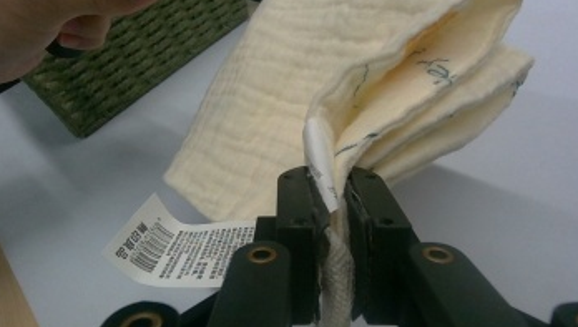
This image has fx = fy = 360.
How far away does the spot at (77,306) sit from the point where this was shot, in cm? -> 22.3 centimeters or so.
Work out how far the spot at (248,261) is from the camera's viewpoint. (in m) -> Approximately 0.068 meters.
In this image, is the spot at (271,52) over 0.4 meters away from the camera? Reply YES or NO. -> NO.
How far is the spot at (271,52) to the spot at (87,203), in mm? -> Around 200 millimeters, point to point.
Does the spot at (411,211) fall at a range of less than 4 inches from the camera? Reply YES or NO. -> NO.
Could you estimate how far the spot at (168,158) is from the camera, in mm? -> Close to 295 millimeters.
